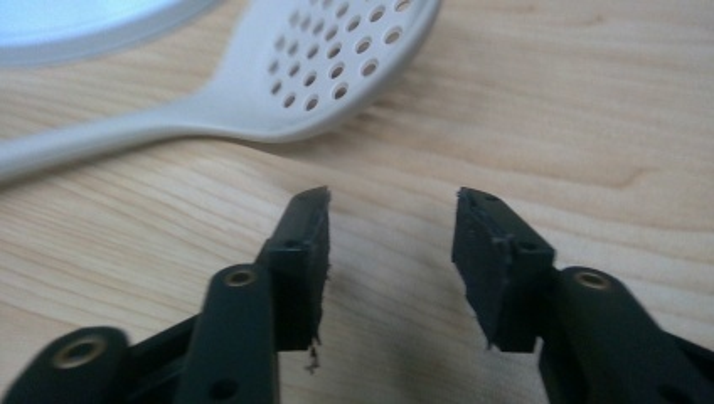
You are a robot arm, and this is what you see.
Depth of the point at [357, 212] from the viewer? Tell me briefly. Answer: I'd estimate 14.3 cm.
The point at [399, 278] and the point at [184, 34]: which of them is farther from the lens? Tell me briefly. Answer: the point at [184, 34]
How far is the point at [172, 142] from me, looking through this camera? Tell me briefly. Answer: It's roughly 16.0 cm from the lens.
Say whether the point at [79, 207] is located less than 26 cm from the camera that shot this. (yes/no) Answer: Yes.
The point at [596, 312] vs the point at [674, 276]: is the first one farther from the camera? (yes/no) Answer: No.
